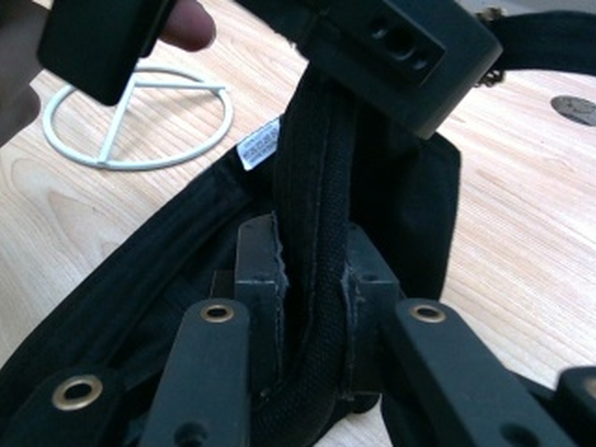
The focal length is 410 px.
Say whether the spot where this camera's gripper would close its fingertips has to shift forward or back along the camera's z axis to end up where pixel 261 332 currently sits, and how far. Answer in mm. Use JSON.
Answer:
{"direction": "back", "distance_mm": 35}

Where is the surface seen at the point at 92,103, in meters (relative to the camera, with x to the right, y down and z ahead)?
(-0.159, -0.093, 0.299)

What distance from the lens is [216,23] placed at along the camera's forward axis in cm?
42.1

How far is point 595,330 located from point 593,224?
0.086 metres

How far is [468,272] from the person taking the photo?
23.4 centimetres

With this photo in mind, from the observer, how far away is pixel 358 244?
9.5 cm

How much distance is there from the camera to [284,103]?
32.9 cm

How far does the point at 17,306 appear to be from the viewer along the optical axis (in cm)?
18.1

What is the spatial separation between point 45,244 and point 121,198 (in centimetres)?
5.0

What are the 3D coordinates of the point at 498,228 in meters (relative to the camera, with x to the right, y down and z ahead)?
(0.123, 0.003, 0.262)

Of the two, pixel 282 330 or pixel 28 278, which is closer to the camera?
pixel 282 330

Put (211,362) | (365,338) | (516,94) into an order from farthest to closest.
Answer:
(516,94)
(365,338)
(211,362)

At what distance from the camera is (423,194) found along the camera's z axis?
0.374 feet

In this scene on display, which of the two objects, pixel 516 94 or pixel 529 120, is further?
pixel 516 94

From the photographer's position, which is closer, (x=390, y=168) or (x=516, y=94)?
(x=390, y=168)

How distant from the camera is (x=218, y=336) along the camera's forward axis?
0.064 m

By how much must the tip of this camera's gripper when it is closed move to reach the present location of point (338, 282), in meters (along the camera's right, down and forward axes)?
(0.009, 0.005, -0.030)

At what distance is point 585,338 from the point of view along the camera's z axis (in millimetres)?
216

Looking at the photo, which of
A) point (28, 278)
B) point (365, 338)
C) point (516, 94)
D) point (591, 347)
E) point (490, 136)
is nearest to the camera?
point (365, 338)

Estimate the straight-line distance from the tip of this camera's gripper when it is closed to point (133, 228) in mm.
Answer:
143

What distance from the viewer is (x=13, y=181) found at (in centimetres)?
23.4

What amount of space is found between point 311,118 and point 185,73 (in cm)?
29.0

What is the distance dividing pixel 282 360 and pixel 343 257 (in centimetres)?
2.4

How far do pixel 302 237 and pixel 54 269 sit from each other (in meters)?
0.169

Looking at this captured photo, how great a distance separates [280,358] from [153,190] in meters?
0.191

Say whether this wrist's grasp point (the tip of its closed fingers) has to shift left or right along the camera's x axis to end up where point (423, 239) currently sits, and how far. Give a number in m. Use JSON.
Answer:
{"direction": "right", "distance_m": 0.037}

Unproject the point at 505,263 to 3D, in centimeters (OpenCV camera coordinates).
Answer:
(11.9, 2.3, 24.3)
